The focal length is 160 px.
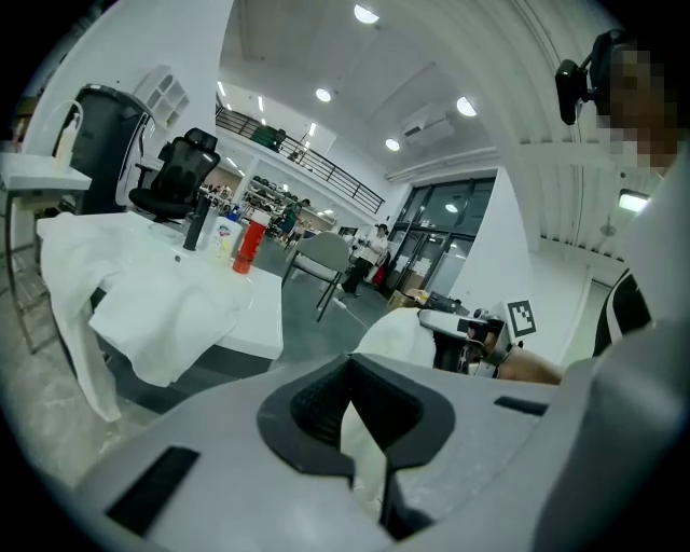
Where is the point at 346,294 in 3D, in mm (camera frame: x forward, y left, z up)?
(3044, -15, -404)

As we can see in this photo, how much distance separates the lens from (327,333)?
4.543 ft

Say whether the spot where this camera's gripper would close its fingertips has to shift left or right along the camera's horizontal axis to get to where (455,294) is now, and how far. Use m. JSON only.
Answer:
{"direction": "right", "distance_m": 2.239}

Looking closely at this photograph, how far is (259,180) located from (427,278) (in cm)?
637.8

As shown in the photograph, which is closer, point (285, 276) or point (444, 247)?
point (285, 276)

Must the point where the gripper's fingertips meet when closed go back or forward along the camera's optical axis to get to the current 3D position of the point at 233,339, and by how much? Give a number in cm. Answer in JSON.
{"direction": "forward", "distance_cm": 12.7}

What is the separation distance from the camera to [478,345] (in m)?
0.194

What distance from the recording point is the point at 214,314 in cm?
23.1

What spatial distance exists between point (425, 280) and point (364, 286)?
1846mm

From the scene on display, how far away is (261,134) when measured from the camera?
4305 mm

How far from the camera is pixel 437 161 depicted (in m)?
4.160

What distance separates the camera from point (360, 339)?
1.600 metres

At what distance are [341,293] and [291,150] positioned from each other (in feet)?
18.430

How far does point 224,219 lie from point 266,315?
0.346 metres

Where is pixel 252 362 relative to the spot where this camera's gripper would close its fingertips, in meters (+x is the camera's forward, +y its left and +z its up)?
(0.160, 0.190, -0.122)

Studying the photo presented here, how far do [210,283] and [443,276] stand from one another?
436.9cm

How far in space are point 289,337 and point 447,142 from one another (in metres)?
6.339

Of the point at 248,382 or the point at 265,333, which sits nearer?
the point at 248,382

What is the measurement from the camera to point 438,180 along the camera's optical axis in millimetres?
4700

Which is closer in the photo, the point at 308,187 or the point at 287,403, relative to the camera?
the point at 287,403

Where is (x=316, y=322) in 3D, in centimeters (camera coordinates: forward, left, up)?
(147.4, 27.5, -46.4)

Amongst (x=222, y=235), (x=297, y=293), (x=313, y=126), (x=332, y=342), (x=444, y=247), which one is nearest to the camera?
(x=222, y=235)

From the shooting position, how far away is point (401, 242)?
5452mm

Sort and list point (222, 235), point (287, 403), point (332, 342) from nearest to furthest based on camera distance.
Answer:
point (287, 403) < point (222, 235) < point (332, 342)

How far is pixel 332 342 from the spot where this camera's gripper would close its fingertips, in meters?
1.292

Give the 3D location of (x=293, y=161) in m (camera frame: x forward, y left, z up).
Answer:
(5.073, 1.883, 4.075)

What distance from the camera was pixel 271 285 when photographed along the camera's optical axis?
0.534 m
